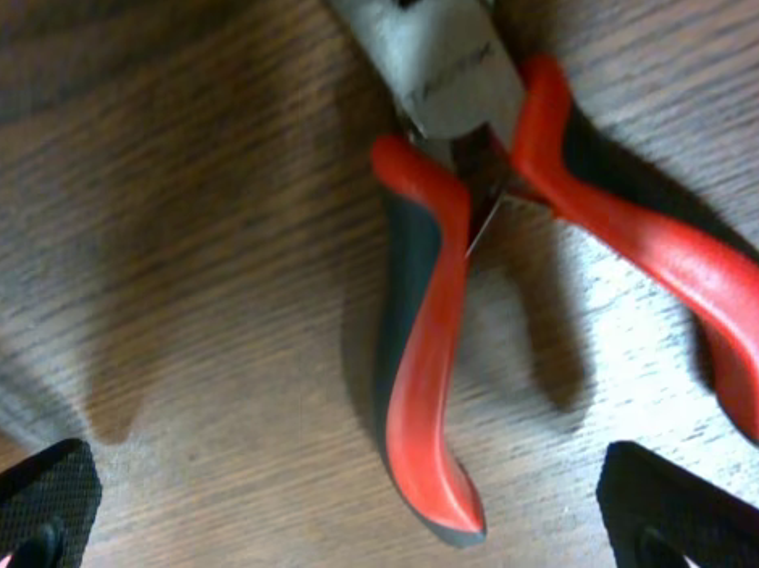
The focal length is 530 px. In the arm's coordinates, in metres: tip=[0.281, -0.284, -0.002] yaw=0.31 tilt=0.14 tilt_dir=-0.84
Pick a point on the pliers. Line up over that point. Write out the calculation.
Pliers: at (423, 33)
Going straight down, the gripper lands at: (342, 435)
Error right in the picture ≈ 0.009 m
Error up in the picture ≈ 0.072 m
Picture right, in the arm's axes = (cos(yaw), sin(yaw)) = (cos(0.31), sin(0.31)) = (0.952, 0.305)
Picture up, in the arm's axes = (-sin(yaw), cos(yaw)) = (-0.305, 0.952)
Move = error right * picture right + error up * picture up = 0.009 * (0.952, 0.305) + 0.072 * (-0.305, 0.952) = (-0.013, 0.071) m
New position = tip + move = (0.281, -0.284) + (-0.013, 0.071) = (0.268, -0.213) m
Distance to move = sqrt((-0.013)^2 + 0.071^2) = 0.072 m
Lined up before moving (within 0.02 m)? 0.072 >= 0.02, so no
